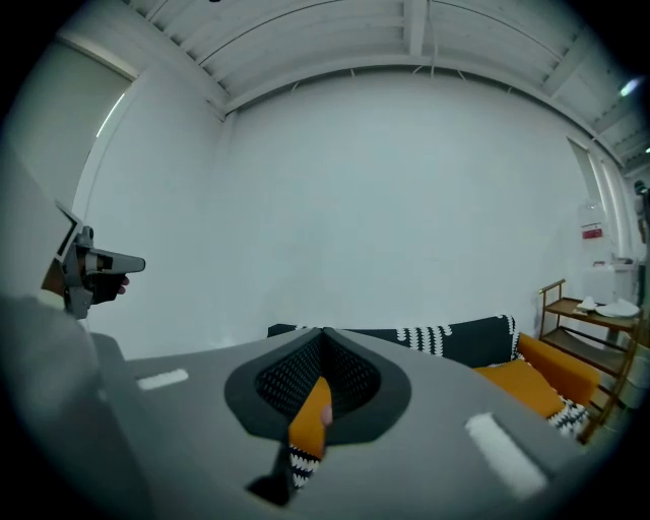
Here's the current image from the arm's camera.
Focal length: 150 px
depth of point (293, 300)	91.8 cm
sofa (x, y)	(458, 340)
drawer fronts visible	no
